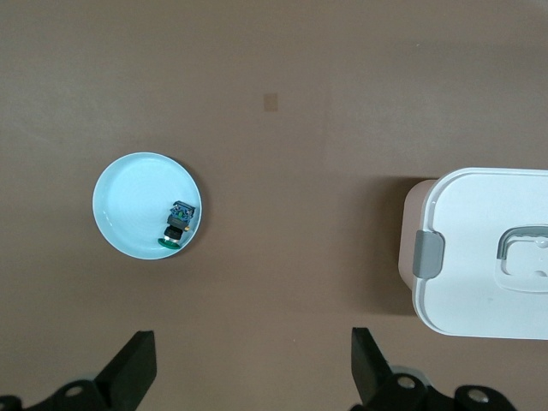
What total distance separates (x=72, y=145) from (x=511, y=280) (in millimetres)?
714

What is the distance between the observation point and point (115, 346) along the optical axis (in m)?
0.62

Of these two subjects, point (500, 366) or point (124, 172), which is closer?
point (124, 172)

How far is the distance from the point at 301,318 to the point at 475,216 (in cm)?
34.1

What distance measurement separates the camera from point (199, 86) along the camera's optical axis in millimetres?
556

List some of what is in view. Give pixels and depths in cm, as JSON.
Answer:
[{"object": "blue plate", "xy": [128, 205], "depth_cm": 57.8}, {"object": "green switch", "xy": [177, 230], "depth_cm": 56.4}]

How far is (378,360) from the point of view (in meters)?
0.12

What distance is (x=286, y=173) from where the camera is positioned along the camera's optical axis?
57.9cm

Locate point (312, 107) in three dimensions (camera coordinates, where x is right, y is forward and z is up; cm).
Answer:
(6.2, 56.4, 17.4)

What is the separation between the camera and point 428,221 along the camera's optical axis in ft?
1.45

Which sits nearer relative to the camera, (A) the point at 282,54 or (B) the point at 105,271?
(A) the point at 282,54

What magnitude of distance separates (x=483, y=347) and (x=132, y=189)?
71.5 centimetres

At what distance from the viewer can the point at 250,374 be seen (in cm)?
63.0

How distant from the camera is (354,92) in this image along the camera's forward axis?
56.2 centimetres

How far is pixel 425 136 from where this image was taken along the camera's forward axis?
57.4cm

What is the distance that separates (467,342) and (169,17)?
791 millimetres

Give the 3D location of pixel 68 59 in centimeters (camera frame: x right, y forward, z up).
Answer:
(-34.6, 54.7, 25.0)
